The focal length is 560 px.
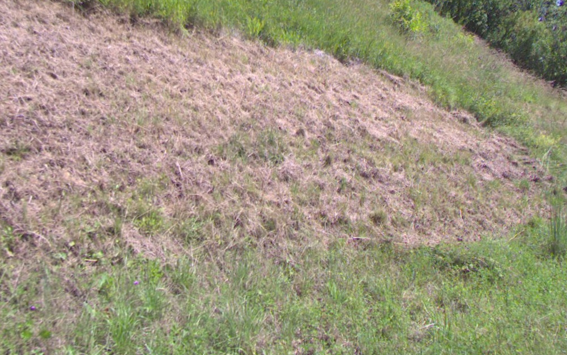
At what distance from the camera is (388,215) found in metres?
6.19

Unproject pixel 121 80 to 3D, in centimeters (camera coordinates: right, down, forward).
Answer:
(-167, -96, 565)

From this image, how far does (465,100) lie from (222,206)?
27.7ft

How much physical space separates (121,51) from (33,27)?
3.20 ft

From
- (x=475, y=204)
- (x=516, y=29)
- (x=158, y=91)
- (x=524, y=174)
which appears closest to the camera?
(x=158, y=91)

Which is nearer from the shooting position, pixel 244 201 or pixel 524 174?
pixel 244 201

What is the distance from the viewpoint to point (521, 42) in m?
26.8

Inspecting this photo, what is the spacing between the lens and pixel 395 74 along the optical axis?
10948mm

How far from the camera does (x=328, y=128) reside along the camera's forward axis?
24.0ft

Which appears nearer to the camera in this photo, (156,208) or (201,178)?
(156,208)

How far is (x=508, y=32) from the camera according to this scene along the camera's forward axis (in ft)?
92.8

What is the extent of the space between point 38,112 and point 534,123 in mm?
12364

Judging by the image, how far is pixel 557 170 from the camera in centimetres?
1075

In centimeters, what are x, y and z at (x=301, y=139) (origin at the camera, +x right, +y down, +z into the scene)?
(19, -42, 659)

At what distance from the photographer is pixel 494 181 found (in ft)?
28.2

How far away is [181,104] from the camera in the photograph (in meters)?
5.93

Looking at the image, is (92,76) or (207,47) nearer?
(92,76)

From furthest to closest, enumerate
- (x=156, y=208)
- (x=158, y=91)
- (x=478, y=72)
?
(x=478, y=72), (x=158, y=91), (x=156, y=208)

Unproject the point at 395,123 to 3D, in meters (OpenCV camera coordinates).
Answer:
(1.65, -0.78, 8.64)

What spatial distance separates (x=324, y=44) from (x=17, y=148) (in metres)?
7.20

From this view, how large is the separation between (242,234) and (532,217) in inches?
196

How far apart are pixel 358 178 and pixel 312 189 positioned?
101cm

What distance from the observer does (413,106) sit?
392 inches
